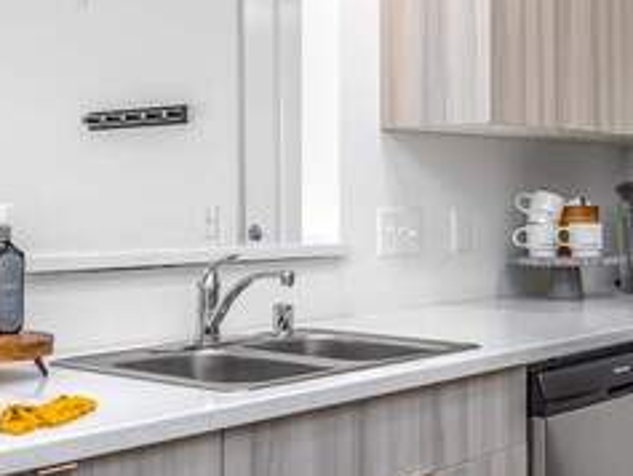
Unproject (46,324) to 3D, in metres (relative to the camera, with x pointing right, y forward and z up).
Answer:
(-0.49, 2.10, -0.16)

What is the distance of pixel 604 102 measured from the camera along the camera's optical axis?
2842mm

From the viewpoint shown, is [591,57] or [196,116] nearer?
[591,57]

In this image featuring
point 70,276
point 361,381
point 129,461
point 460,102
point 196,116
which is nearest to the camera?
point 129,461

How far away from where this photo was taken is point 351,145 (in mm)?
2651

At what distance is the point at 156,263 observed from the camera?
7.41ft

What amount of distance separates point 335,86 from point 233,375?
2.50ft

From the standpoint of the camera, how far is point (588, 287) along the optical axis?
338 centimetres

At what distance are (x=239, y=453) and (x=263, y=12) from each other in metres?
2.73

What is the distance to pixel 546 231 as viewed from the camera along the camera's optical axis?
304 cm

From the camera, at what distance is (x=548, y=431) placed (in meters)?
2.13

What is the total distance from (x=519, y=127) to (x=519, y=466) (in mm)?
915

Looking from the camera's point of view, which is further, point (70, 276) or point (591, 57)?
point (591, 57)

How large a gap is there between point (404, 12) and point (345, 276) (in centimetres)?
66

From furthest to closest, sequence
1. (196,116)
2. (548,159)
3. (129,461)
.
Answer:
(196,116)
(548,159)
(129,461)

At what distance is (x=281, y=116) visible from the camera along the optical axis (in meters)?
4.04

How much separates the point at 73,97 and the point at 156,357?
2.75 m

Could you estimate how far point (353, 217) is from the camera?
2673 mm

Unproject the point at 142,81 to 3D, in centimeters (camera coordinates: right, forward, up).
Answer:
(-68, 443, 62)

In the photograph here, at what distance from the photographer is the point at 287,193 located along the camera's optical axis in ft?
13.3

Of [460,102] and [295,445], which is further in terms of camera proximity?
[460,102]

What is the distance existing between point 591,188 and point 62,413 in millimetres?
2408

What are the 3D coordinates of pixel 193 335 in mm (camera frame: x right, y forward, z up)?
(-250, 2331, -202)
